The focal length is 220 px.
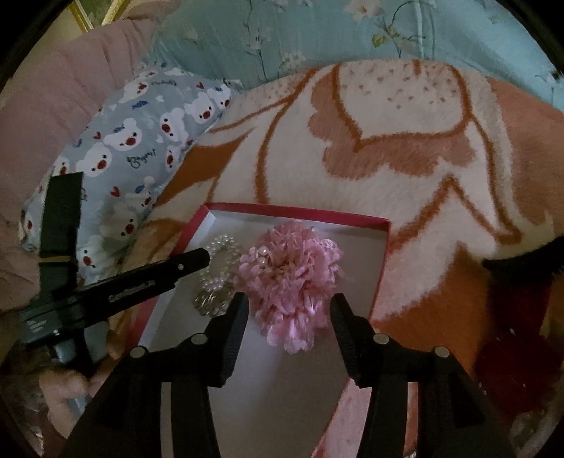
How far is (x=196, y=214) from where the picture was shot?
24.7 cm

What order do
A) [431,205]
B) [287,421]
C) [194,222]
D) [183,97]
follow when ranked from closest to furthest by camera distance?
[287,421] < [431,205] < [194,222] < [183,97]

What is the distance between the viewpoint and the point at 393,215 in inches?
7.13

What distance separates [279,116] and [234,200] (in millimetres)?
163

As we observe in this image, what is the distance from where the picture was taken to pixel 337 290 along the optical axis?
16.0cm

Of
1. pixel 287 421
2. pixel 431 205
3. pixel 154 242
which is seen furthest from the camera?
pixel 154 242

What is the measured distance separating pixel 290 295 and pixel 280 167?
0.185 metres

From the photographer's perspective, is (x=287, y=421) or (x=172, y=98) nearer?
(x=287, y=421)

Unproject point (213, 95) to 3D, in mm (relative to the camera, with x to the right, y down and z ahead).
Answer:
(-157, -320, 376)

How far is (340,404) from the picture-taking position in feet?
0.393

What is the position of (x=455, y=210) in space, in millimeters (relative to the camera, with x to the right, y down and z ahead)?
(160, -31, 159)

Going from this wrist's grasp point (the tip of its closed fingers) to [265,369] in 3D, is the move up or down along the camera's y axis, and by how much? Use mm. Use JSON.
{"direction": "down", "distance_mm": 60}

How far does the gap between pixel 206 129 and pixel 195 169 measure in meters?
0.123

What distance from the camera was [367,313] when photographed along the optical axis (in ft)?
0.458

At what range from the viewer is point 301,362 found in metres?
0.140

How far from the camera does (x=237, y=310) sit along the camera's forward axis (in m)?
0.101

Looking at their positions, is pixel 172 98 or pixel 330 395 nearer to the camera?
pixel 330 395

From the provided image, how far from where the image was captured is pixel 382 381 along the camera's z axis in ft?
0.186

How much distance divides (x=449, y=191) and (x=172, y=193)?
414 millimetres

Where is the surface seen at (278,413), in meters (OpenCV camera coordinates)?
(-0.005, 0.124, 0.124)

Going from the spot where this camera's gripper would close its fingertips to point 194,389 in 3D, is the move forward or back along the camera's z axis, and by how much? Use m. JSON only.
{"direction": "back", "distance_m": 0.076}

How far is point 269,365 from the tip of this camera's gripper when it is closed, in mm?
61

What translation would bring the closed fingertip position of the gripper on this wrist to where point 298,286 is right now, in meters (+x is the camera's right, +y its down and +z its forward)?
(0.007, -0.009, 0.007)

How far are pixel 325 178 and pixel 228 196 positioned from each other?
133mm

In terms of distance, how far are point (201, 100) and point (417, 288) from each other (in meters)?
0.482

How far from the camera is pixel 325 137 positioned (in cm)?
25.5

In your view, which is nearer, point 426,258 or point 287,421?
point 287,421
